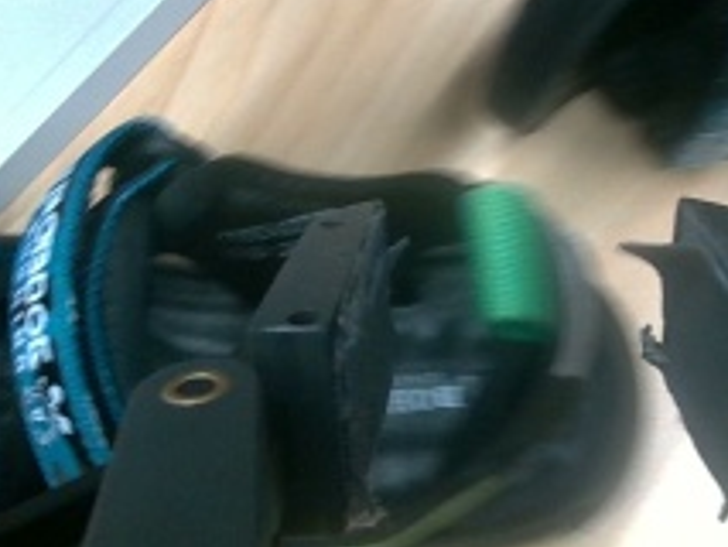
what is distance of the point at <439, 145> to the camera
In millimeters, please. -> about 202 millimeters
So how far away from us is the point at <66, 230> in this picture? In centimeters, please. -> about 14.3 centimeters
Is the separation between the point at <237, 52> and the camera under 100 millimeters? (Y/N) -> N
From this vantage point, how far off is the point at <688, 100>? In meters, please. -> about 0.155 meters
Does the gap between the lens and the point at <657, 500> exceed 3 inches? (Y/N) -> Y
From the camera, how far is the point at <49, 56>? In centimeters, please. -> about 21.9 centimeters
